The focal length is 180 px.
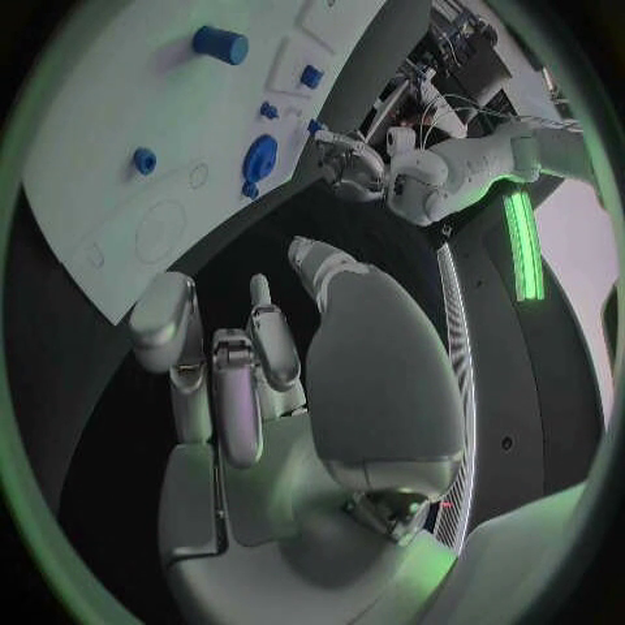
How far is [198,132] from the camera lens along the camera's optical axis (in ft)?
0.353

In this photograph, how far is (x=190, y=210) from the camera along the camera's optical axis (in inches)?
6.54

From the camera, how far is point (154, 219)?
0.405 feet

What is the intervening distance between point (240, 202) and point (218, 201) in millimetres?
58

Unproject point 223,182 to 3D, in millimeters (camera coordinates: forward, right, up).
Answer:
(188, -106, 132)

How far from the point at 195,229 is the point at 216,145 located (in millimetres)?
95

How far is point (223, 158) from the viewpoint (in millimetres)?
158

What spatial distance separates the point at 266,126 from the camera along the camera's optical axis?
7.02 inches

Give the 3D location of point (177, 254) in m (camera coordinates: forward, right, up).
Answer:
(0.190, -0.167, 0.060)

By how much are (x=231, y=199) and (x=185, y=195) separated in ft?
0.298

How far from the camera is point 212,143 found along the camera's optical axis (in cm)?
13.2

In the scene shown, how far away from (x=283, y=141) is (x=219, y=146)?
134 mm

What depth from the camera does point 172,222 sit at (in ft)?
0.492

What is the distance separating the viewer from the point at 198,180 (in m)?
0.149

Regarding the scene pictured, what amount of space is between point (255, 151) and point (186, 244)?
0.132 metres

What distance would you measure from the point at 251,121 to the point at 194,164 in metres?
0.079

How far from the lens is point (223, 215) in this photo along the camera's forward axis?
0.235 m

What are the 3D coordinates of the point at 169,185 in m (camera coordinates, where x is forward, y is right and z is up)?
(0.118, -0.127, 0.094)
